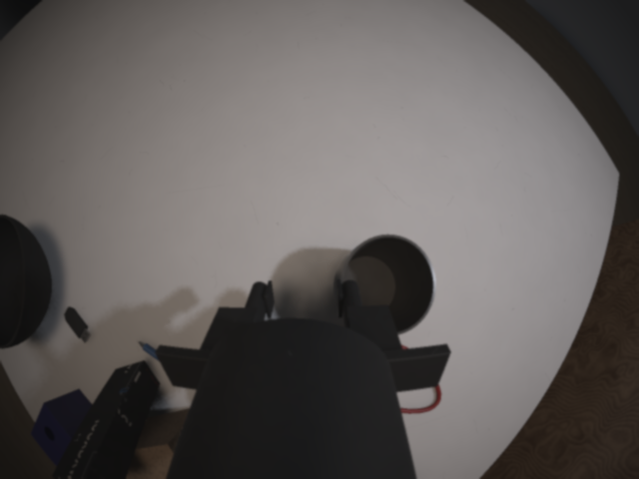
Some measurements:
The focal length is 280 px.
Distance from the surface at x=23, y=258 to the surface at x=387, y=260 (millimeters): 362 mm
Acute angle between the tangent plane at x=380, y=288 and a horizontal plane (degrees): 0 degrees
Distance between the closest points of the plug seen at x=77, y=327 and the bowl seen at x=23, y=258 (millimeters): 24 mm
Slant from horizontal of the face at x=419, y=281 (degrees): 88 degrees
